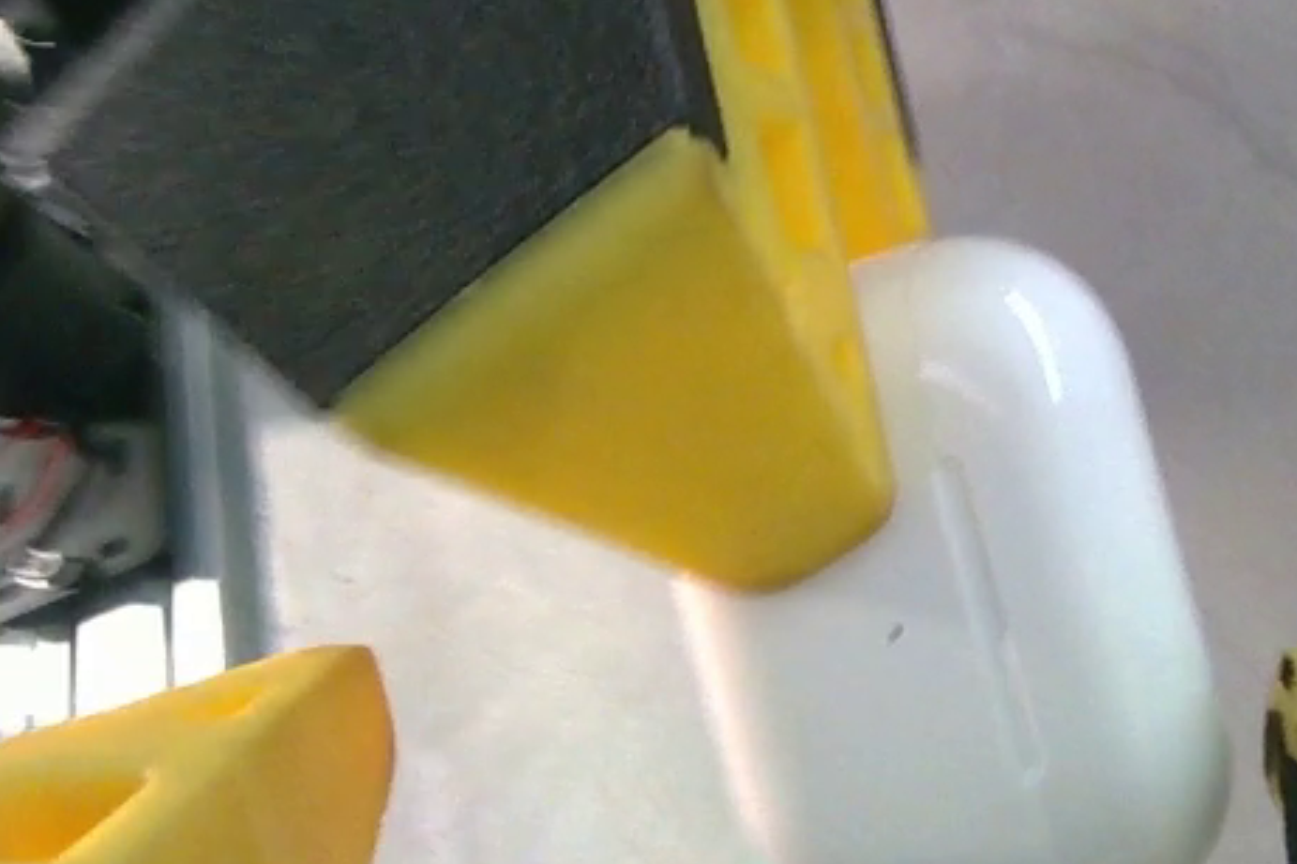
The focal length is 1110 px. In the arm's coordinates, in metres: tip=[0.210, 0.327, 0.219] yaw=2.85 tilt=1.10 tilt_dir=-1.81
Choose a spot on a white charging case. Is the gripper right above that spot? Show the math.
White charging case: pixel (972, 735)
Going straight down, the gripper lands at: (828, 708)
Error right in the image: about 0.011 m
Error up in the image: about -0.003 m
Image right, in the arm's axes = (cos(yaw), sin(yaw)) = (cos(2.85), sin(2.85)) = (-0.958, 0.287)
Image up, in the arm's axes = (-sin(yaw), cos(yaw)) = (-0.287, -0.958)
Move = error right * image right + error up * image up = 0.011 * (-0.958, 0.287) + (-0.003) * (-0.287, -0.958) = (-0.010, 0.006) m
New position = tip + move = (0.210, 0.327) + (-0.010, 0.006) = (0.200, 0.333) m
Length of the move = sqrt((-0.010)^2 + 0.006^2) = 0.012 m
Lined up (within 0.02 m)? 0.012 < 0.02, so yes
